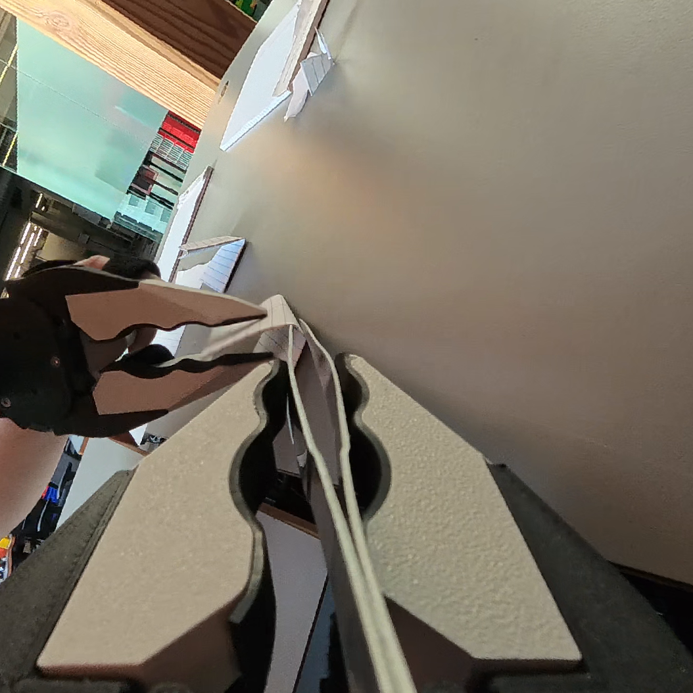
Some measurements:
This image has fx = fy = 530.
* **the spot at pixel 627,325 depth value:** 0.124 meters
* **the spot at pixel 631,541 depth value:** 0.103 meters
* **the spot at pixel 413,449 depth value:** 0.098 meters
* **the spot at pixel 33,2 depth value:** 0.992 meters
